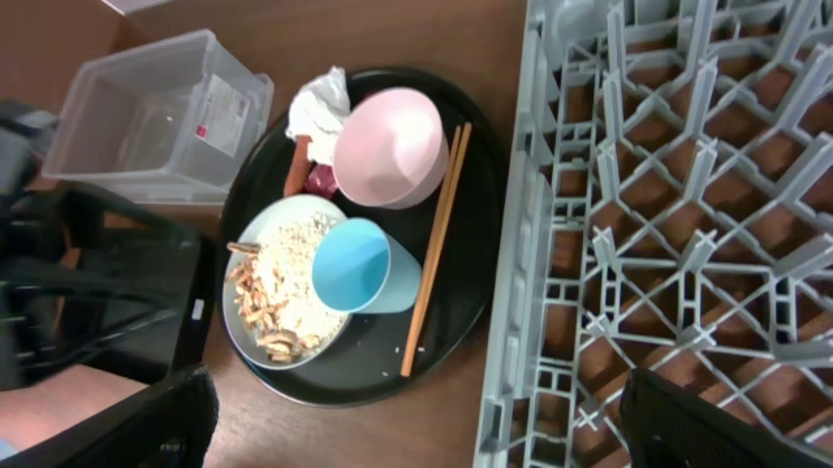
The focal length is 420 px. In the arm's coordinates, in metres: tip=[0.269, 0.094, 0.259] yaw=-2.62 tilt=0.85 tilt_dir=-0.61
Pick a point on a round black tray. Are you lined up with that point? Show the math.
Round black tray: pixel (352, 376)
Spot straight below the gripper: (564, 378)
Gap right in the picture ≈ -0.196 m
Gap up in the picture ≈ 0.000 m
Picture right, in the arm's axes = (cos(yaw), sin(yaw)) = (cos(-2.62), sin(-2.62)) = (-0.867, -0.498)
Picture up, in the arm's axes = (-sin(yaw), cos(yaw)) = (0.498, -0.867)
Move = gap right × picture right + gap up × picture up = -0.196 × (-0.867, -0.498) + 0.000 × (0.498, -0.867) = (0.170, 0.098) m
Goal = tip + move = (0.269, 0.094) + (0.170, 0.098) = (0.439, 0.192) m
Length of the move = √(0.170² + 0.098²) = 0.196 m
Lined up (within 0.02 m)? 0.196 ≥ 0.02, so no
